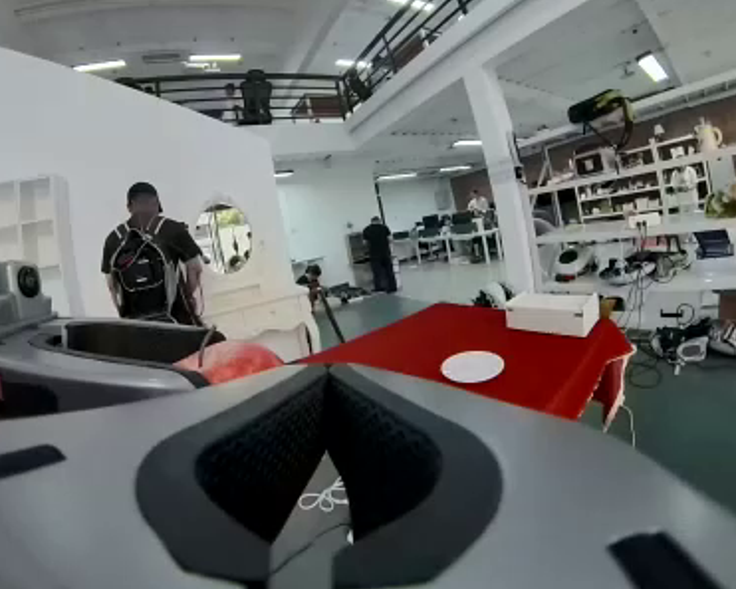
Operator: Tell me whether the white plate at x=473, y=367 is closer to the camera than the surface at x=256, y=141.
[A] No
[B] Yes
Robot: B
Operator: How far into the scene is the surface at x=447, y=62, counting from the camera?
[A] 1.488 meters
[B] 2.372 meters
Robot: B
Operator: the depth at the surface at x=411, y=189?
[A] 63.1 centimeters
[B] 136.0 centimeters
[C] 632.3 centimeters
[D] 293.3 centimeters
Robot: C
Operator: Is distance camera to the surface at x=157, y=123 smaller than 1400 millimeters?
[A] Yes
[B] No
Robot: B
